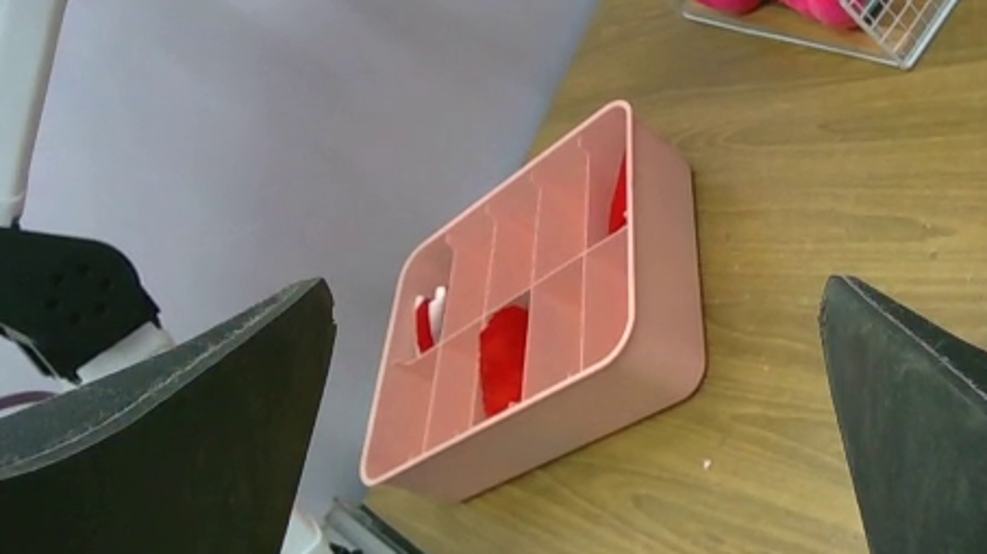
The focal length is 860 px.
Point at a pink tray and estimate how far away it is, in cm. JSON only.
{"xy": [590, 311], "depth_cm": 59.6}
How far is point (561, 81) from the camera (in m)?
1.02
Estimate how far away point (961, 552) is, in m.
0.09
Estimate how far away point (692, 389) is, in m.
0.57
